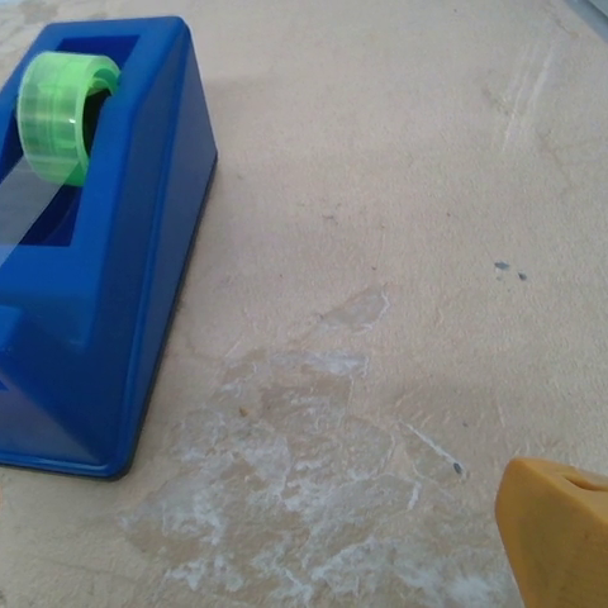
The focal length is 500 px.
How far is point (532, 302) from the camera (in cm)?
17.2
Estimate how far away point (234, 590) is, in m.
0.131
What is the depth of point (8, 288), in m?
0.136
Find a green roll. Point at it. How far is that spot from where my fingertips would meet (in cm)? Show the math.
Where the fingertips would meet: at (246, 480), depth: about 9.4 cm
Green roll: at (69, 109), depth: about 14.1 cm
Forward = object depth - fingertip depth = 14.1 - 9.4 = 4.7 cm
Right of the fingertips: about -5.0 cm
Down from the fingertips: about -8.8 cm
Total distance = sqrt(forward^2 + right^2 + down^2) = sqrt(4.7^2 + (-5.0)^2 + (-8.8)^2) = 11.2 cm
